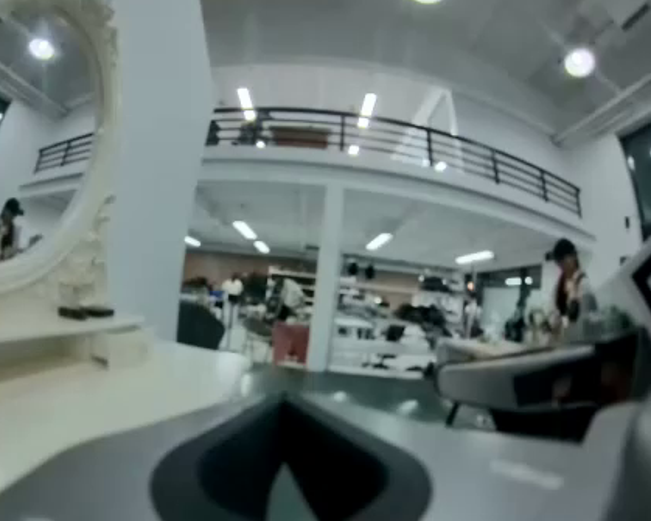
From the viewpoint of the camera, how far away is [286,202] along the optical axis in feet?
12.681

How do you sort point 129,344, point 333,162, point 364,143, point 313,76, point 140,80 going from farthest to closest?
point 313,76, point 364,143, point 333,162, point 140,80, point 129,344

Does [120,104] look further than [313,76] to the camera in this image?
No

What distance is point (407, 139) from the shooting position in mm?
3637

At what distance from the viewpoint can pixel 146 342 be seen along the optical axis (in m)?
0.423

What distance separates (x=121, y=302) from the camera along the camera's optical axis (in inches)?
22.55

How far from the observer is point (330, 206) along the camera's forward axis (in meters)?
3.061

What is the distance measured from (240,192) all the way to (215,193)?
1.625 ft

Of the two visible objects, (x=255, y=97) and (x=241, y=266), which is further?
(x=241, y=266)

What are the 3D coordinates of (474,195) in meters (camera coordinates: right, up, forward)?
(2.267, 0.991, 3.334)

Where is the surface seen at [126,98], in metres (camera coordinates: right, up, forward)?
(-0.552, 0.498, 0.462)

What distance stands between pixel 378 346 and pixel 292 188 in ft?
8.608

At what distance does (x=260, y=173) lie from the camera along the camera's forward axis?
9.887 ft

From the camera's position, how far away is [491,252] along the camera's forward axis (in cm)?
507.2

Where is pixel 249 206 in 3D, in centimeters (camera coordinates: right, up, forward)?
(-137.5, 102.4, 411.2)

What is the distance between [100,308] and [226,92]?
523.3cm

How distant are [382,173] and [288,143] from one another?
143.7cm

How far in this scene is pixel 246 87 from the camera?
13.042ft

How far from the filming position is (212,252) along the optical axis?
5.467 metres

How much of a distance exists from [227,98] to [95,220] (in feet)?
16.436

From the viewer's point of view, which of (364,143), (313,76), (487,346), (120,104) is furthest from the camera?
(313,76)

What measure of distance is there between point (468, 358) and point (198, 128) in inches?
91.95

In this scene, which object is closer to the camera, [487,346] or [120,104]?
[120,104]
